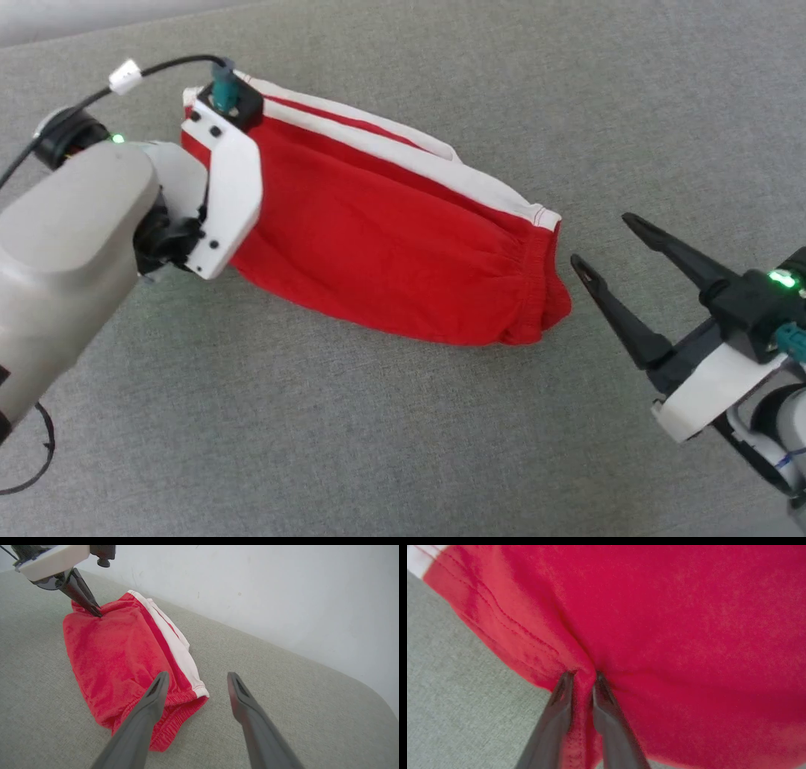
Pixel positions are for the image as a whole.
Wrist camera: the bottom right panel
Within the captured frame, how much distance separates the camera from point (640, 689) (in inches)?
4.45

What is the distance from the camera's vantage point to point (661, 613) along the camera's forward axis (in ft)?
0.370

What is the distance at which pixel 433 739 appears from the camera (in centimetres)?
12.0

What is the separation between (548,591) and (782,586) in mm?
138

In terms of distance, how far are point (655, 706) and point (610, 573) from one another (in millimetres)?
83

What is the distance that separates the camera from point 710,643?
114 mm

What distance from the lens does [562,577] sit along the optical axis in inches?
4.32

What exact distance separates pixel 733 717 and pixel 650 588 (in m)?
0.089

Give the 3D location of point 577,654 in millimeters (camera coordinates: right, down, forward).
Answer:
(-17, -2, 107)

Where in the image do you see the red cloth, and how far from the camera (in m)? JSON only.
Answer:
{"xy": [671, 613], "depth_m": 0.113}

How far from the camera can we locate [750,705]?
11.5 centimetres

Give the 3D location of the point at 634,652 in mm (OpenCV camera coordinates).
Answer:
(16, -3, 113)

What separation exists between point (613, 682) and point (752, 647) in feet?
0.275

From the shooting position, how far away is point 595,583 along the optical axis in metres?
0.111

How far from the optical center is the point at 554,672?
0.109m
